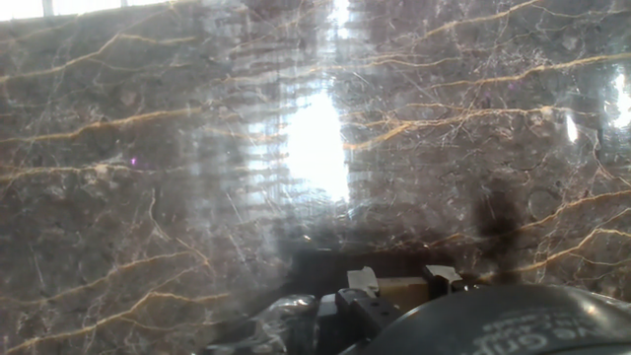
Find the distance between point (27, 23) and the camera. Tell me briefly.
Around 25.3 cm.

Find the distance between point (249, 293) and the camera. Tell me briefly.
Around 25.2 cm.

Find the distance between point (459, 53) and the camera. Tell me briefly.
Around 26.0 cm.

Find the distance between point (350, 15) and the camera. Tell me briefly.
Around 25.9 cm.

Find the distance between point (77, 120) and the camera. Tell me briefly.
Around 25.1 cm.

